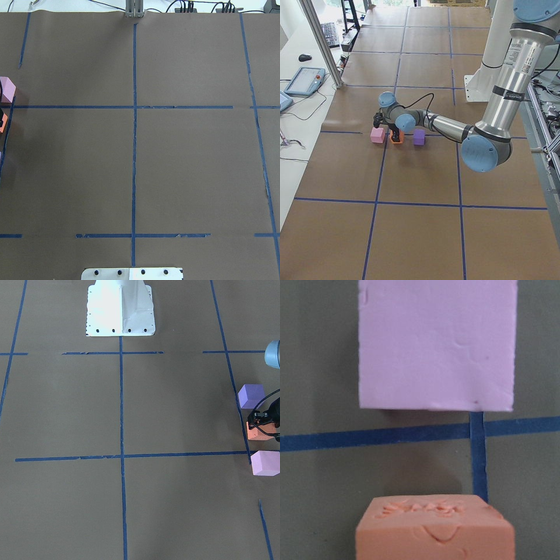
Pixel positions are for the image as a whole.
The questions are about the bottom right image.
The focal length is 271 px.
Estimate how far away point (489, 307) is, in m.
0.107
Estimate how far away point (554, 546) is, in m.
0.180
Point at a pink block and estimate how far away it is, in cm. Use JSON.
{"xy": [437, 343], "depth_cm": 10.6}
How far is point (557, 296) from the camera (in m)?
0.168
